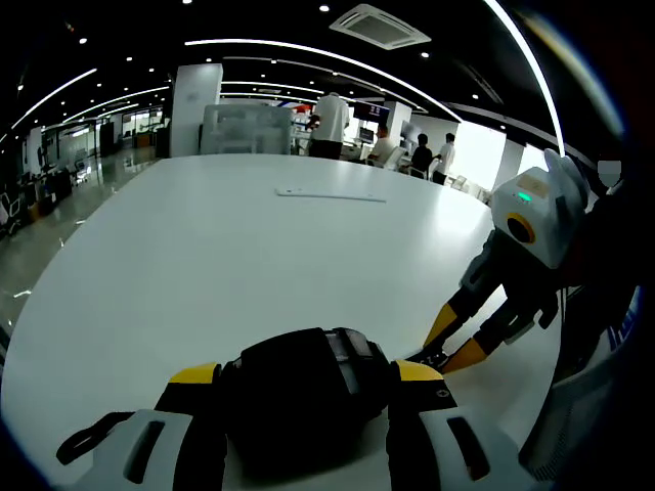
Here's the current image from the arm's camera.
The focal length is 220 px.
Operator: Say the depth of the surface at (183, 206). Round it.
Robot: roughly 33 cm
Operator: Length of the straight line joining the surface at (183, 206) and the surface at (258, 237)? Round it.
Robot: roughly 18 cm
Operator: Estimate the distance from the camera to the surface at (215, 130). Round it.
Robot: roughly 90 cm
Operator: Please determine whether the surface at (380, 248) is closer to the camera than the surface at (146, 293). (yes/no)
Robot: no
